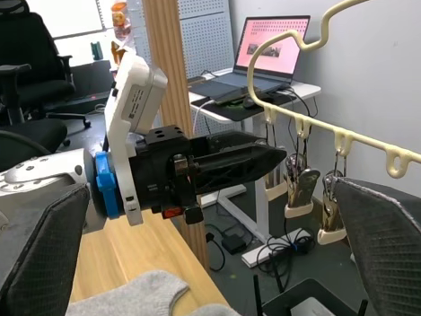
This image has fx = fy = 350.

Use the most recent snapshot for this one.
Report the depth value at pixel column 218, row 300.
44.9 cm.

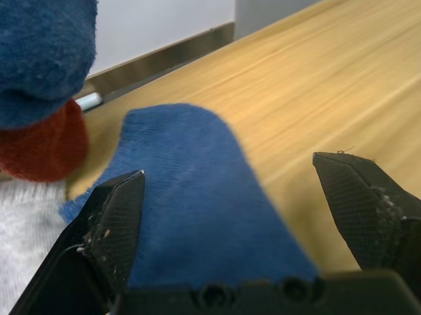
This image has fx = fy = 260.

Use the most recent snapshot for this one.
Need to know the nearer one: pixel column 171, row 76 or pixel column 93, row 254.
Pixel column 93, row 254.

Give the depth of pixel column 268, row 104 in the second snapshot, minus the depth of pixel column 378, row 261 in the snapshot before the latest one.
11.4 cm.

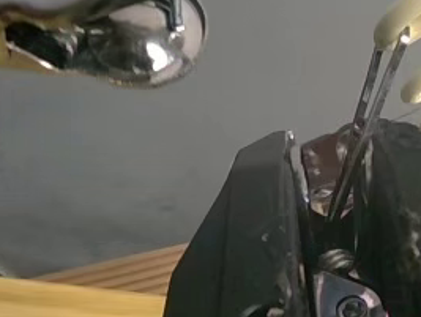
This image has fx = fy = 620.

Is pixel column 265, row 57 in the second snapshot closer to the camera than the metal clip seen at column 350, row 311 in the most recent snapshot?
No.

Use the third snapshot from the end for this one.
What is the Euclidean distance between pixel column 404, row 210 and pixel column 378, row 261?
1.6 cm.

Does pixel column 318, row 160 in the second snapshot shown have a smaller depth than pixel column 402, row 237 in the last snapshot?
No.

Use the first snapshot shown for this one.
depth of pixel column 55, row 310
7.5 cm.

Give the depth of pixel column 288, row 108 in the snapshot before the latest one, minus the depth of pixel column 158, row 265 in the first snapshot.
-32.2 cm.

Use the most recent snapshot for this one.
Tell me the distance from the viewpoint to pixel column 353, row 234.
8.8 cm.

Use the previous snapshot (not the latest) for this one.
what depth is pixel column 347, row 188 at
8.1 cm.

